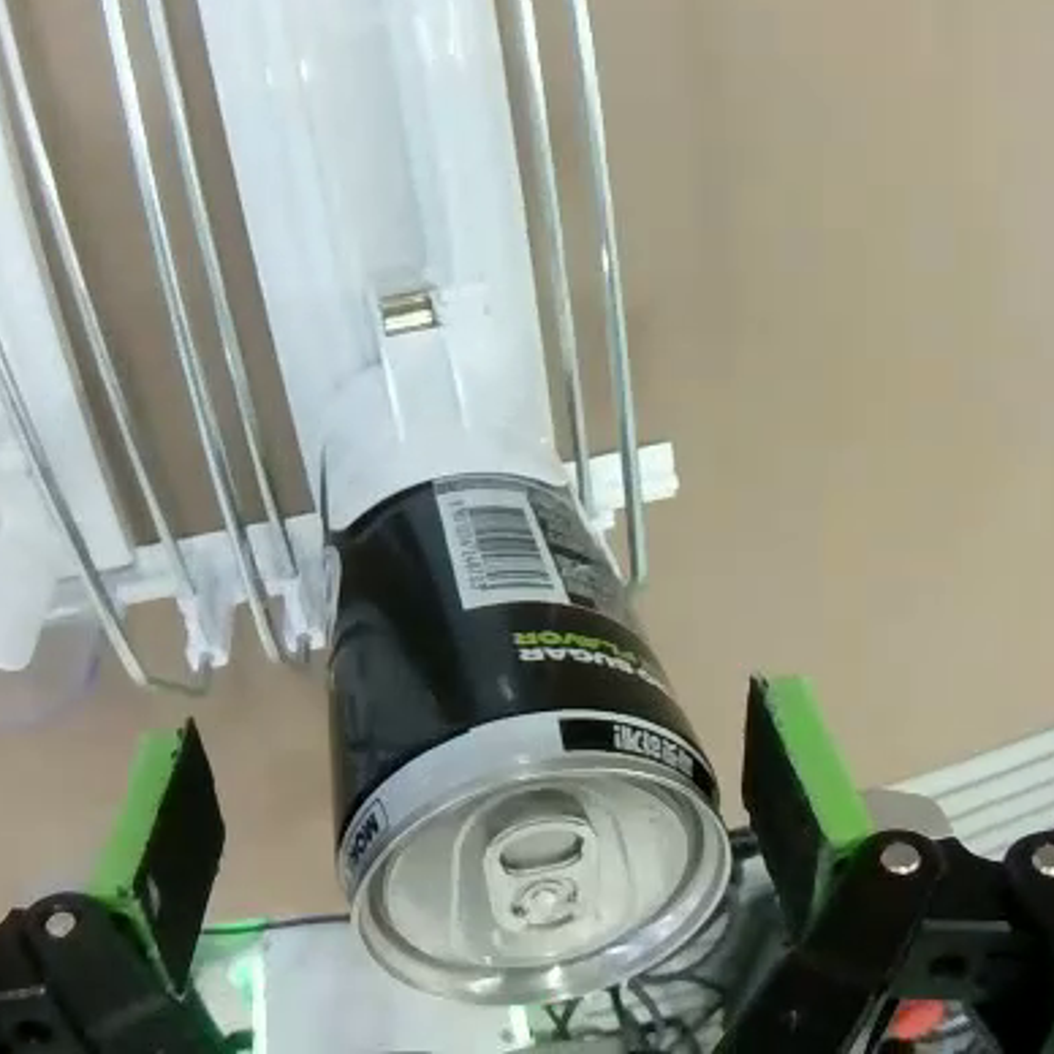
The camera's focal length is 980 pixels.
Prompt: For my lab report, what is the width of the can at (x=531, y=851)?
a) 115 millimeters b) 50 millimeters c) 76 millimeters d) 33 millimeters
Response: b

